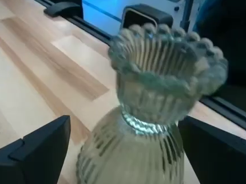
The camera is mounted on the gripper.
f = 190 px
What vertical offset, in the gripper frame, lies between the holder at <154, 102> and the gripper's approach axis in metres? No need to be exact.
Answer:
0.03 up
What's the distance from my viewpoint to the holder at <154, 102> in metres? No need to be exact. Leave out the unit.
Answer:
0.06
